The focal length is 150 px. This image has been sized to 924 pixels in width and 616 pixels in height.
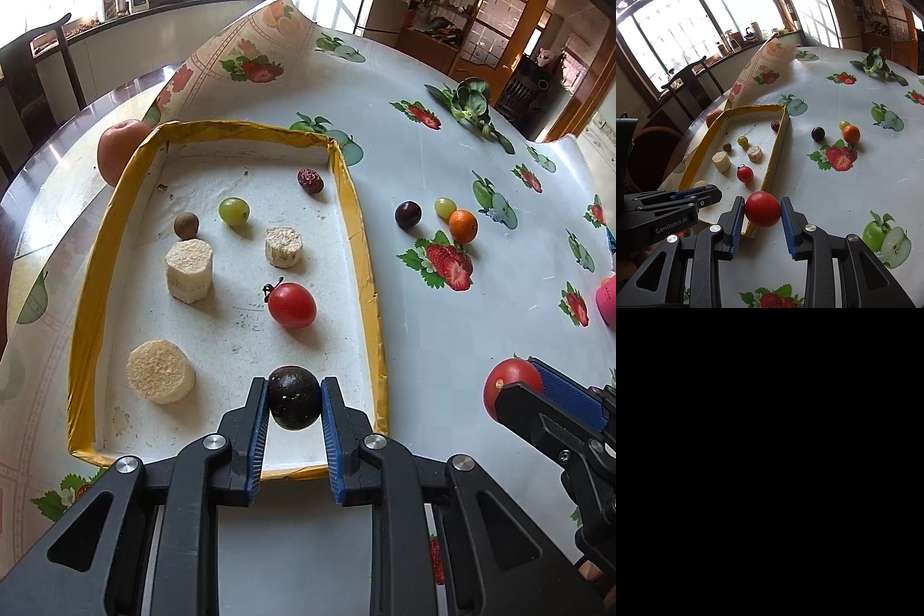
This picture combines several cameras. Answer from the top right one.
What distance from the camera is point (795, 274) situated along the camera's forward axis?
0.144 meters

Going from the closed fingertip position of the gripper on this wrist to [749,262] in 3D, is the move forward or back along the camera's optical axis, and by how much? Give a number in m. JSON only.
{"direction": "forward", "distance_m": 0.047}

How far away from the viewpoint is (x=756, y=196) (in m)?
0.116

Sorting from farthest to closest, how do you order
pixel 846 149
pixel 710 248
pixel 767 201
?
pixel 846 149
pixel 767 201
pixel 710 248

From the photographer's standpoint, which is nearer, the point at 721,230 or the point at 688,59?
the point at 721,230

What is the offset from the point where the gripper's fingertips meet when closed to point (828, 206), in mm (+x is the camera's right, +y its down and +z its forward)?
(95, 33, 71)

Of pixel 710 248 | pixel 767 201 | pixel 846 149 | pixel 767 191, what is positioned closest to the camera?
pixel 710 248

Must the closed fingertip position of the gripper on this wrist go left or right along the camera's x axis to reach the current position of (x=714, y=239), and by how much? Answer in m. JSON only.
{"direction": "left", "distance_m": 0.024}

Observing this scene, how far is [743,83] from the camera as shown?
0.460 m

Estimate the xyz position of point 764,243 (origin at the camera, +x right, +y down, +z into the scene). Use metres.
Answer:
(-0.006, 0.133, 0.188)

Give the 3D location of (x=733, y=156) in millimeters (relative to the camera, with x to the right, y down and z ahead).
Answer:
(-84, 5, 332)

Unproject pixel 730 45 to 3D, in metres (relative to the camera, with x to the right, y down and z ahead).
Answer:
(-0.364, -1.073, 1.098)

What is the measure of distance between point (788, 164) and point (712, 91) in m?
1.223

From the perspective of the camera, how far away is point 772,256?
0.564 feet

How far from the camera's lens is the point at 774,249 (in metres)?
0.178

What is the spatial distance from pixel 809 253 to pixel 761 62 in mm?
562

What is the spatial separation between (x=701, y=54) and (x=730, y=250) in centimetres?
162.8

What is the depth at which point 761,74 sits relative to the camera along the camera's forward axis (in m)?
0.472

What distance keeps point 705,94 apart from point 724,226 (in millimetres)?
1300

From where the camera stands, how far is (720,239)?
7.0 cm

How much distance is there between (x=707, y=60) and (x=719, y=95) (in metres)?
0.409

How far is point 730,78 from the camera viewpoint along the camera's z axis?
124.5cm

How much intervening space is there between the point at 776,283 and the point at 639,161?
154.9 cm

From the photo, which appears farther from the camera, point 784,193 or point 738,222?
point 784,193

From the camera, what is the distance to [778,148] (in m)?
0.279

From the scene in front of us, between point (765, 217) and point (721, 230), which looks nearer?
point (721, 230)

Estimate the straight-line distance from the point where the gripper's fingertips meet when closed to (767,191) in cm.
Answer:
10.1
